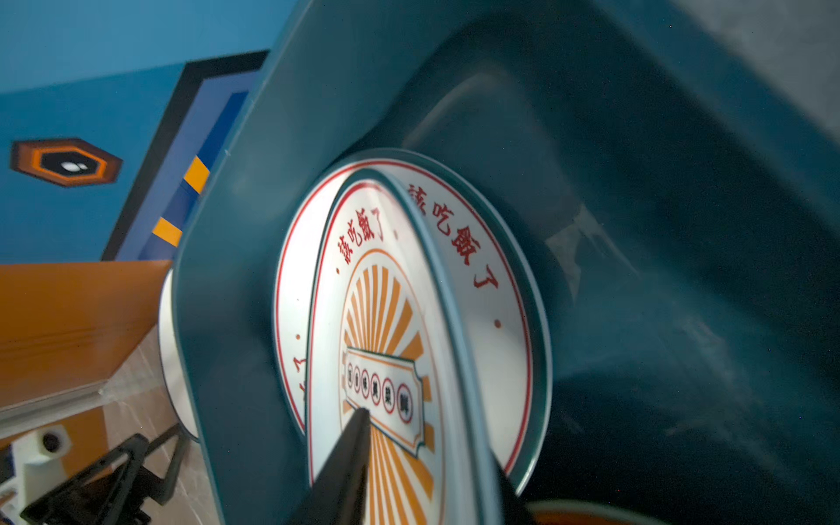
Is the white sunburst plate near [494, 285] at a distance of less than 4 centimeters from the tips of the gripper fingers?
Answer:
No.
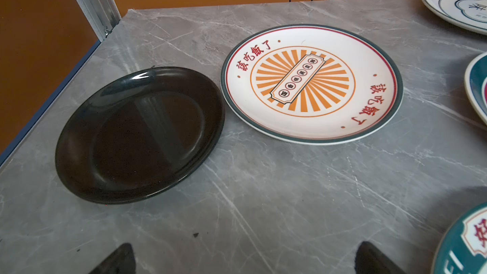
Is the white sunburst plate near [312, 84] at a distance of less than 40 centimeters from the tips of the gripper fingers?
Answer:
Yes.
